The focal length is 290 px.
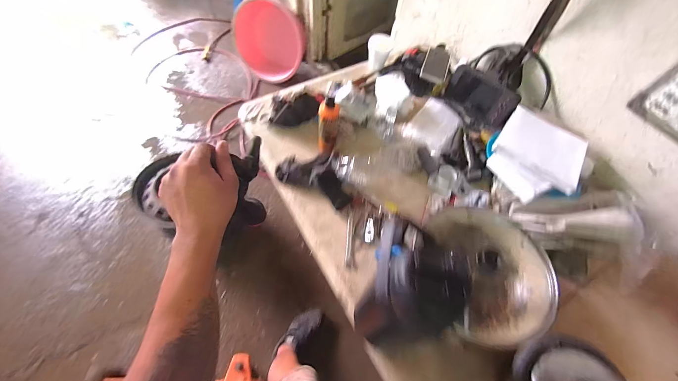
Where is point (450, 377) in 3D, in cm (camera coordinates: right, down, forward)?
(21.3, 35.8, 54.9)

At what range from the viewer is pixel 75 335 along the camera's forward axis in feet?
4.156

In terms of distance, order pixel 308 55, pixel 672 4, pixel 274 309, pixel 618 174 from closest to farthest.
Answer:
pixel 672 4 < pixel 618 174 < pixel 274 309 < pixel 308 55

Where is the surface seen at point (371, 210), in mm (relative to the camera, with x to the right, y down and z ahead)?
(85, 50, 740)

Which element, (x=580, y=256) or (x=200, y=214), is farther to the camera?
(x=580, y=256)

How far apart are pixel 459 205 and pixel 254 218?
102.5 cm

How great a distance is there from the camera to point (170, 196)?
34.0 cm

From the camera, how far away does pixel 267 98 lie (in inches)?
36.07

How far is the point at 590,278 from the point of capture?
0.680 metres

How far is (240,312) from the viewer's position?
1322mm

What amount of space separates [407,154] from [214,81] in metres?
1.843

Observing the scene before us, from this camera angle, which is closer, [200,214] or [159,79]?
[200,214]

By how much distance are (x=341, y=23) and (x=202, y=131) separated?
3.926ft

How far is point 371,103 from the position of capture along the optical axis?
80.2cm

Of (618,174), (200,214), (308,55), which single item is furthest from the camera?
(308,55)

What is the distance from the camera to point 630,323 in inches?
25.22

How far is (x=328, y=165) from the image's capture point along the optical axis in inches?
28.54

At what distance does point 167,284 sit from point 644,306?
950 millimetres

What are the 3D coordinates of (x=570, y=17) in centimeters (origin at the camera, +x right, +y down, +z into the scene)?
(56.3, -42.0, 69.8)

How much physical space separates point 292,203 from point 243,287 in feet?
2.774

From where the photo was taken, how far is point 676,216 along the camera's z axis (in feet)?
2.318

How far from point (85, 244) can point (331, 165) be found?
4.905 feet

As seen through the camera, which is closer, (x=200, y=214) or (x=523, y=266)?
(x=200, y=214)
